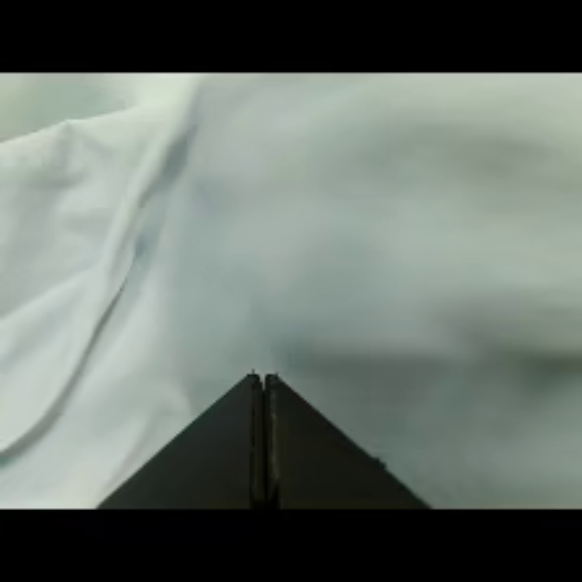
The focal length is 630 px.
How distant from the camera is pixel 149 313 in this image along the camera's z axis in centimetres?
24.6

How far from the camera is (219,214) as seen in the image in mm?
253

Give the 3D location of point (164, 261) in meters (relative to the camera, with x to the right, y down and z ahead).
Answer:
(-0.042, -0.016, 0.244)

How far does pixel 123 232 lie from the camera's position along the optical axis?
225mm

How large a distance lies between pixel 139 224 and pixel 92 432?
8.3 cm

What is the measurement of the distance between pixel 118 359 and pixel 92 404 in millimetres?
19

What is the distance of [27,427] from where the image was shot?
222 millimetres

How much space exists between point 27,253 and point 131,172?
4.5 centimetres

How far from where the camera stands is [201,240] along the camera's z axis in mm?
252

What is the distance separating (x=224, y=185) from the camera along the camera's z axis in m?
0.250

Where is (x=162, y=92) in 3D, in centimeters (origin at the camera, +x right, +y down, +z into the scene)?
(-3.8, -7.3, 21.7)

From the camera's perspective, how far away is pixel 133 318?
0.784 feet

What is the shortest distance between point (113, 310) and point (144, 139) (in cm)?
6.4

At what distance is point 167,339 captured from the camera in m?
0.252

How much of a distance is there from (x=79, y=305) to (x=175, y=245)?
0.046m

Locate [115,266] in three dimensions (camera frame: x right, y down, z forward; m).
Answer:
(-0.056, -0.013, 0.226)

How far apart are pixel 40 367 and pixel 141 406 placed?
0.049 metres

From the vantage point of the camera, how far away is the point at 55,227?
20.5 centimetres
